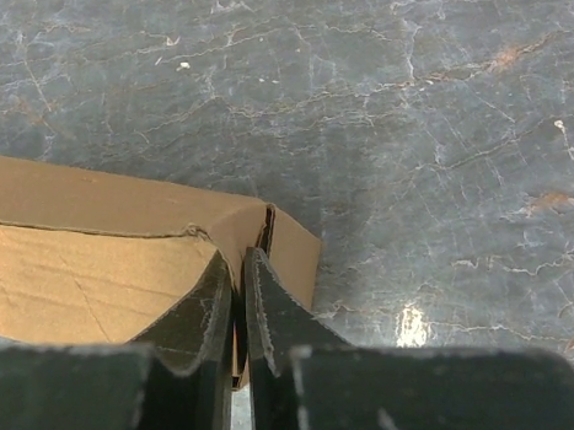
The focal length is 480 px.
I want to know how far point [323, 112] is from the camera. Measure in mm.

Roughly 345 millimetres from the viewpoint.

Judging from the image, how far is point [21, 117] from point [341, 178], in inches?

About 10.7 inches, straight-line.

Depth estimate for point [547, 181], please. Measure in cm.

About 31.8 centimetres from the camera.

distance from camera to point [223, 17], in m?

It's roughly 0.366 metres from the lens.

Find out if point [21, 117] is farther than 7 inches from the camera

Yes.

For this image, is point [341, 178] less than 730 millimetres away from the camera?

Yes.

